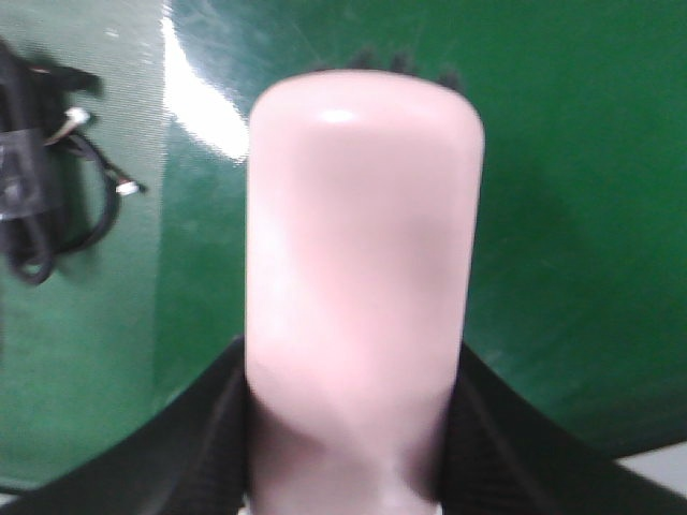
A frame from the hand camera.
Prompt: what is distance of the spot at [660, 351] to the camera
[cm] Reply in plain English.
Response: The spot at [660, 351] sits about 26cm away.

Prompt: What depth does the camera see the spot at [269, 176] at, in cm? Reply in plain English.
Response: Roughly 9cm.

Prompt: Who's closer to the camera, the spot at [318, 282] or the spot at [596, 124]? Reply in plain English.
Response: Should be the spot at [318, 282].

Prompt: need distance the spot at [596, 124] to the spot at [318, 282]
[cm] Reply in plain English.
Response: About 20cm.

Prompt: Estimate the distance that separates the spot at [230, 211] and the spot at [269, 176]. [cm] Reply in plain English.
Response: Roughly 17cm in a straight line.

Prompt: depth of the spot at [230, 211]
[cm] Reply in plain English.
Response: Roughly 25cm from the viewpoint.

Prompt: What's the as-the-crow-flies distance from the spot at [660, 351] to the spot at [537, 27], in cm? Reply in plain English.
Response: Just about 16cm.

